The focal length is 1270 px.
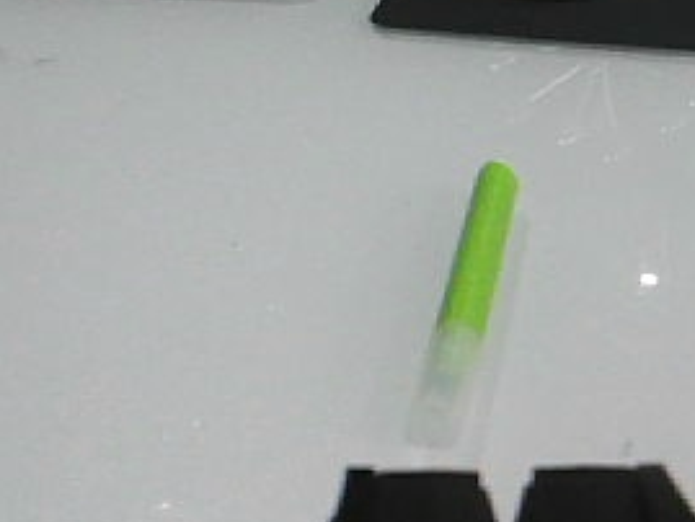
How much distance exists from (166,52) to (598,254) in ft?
0.769

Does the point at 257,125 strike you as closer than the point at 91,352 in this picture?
No

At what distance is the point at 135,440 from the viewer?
0.361 metres

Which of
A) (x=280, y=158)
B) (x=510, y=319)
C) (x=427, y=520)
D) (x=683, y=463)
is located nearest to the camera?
(x=427, y=520)

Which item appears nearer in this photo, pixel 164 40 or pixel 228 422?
pixel 228 422

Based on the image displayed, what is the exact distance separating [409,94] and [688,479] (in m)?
0.236

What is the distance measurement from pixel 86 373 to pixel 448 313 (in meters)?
0.108

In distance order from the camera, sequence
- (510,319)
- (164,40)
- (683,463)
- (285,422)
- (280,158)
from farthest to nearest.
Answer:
(164,40)
(280,158)
(510,319)
(285,422)
(683,463)

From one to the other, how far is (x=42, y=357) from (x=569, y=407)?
157 mm

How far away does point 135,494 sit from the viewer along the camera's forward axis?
344mm

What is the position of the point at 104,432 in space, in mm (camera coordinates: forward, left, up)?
(365, 67, -47)

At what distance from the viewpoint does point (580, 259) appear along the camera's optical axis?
16.44 inches

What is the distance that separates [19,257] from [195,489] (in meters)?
0.132

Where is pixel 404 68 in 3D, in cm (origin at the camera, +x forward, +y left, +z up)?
(54.1, -2.4, 8.2)

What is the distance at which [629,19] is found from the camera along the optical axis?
0.568 m

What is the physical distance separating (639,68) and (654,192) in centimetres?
10.0

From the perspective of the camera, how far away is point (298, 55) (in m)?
0.558

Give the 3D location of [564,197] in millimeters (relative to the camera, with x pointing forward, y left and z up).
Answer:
(449, -78, 23)

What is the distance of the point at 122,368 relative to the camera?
0.388 m

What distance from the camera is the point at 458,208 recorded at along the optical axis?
449 millimetres

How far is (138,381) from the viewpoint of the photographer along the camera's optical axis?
15.02 inches

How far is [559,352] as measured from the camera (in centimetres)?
37.9

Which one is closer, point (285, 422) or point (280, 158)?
point (285, 422)
